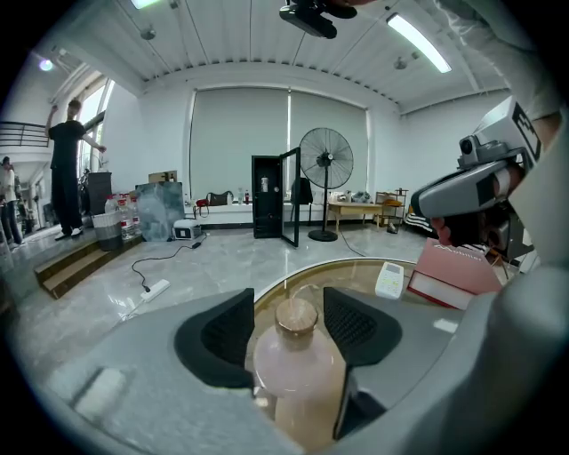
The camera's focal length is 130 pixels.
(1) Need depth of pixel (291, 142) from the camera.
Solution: The camera is separated from pixel (291, 142) by 209.8 cm.
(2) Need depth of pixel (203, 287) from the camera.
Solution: The camera is separated from pixel (203, 287) by 78.9 cm.
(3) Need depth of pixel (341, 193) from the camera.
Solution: The camera is separated from pixel (341, 193) by 248.2 cm.
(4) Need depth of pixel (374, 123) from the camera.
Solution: The camera is separated from pixel (374, 123) by 204.0 cm.
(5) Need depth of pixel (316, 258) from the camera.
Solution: The camera is separated from pixel (316, 258) by 125.6 cm.
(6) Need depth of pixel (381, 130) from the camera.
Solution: The camera is separated from pixel (381, 130) by 209.6 cm.
